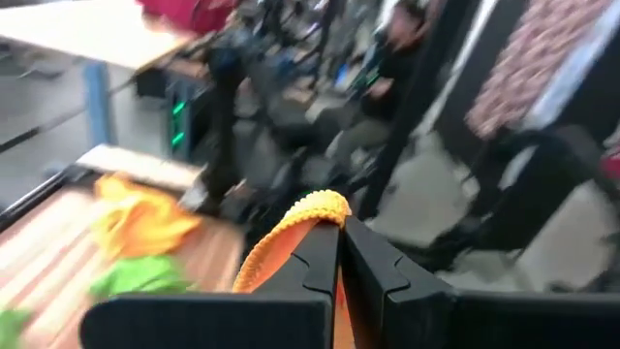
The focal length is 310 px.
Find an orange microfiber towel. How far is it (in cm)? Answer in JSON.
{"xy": [140, 228], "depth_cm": 66.8}
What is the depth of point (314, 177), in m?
0.461
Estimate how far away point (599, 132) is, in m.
1.170
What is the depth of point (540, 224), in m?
1.502
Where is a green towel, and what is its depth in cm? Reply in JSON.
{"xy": [147, 274], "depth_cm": 57.2}
